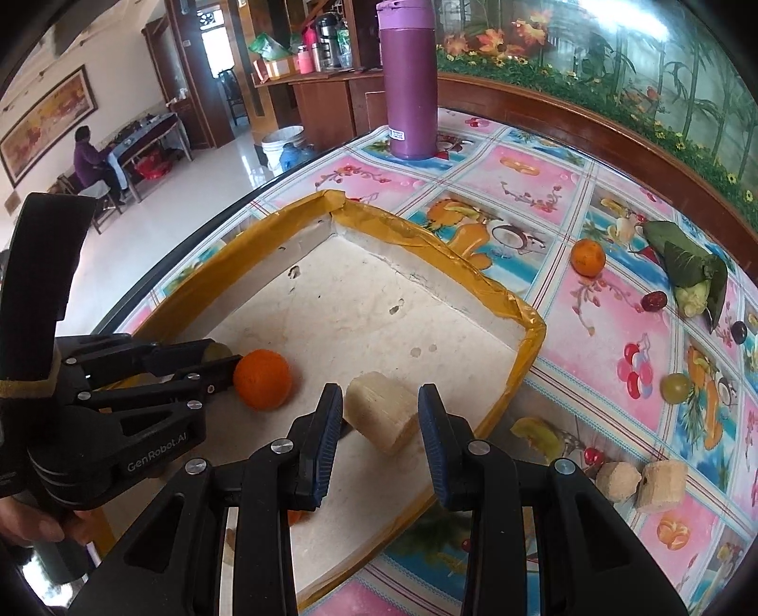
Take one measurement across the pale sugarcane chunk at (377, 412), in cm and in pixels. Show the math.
Actual size ≈ 3.0 cm
Endpoints: (360, 432), (402, 385)
Size in the image = √((402 - 360)² + (432 - 385)²) = 63 px
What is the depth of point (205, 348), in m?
0.167
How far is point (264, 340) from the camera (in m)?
0.189
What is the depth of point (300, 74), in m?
1.173
